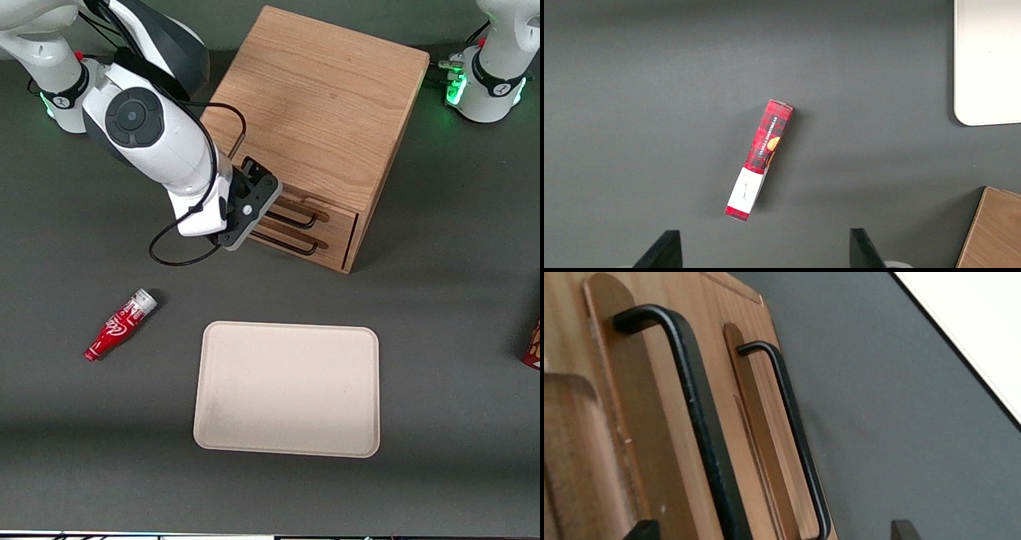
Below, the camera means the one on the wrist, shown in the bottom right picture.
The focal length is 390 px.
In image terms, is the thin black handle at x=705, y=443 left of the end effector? Yes.
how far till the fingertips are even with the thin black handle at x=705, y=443 Roughly 16 mm.
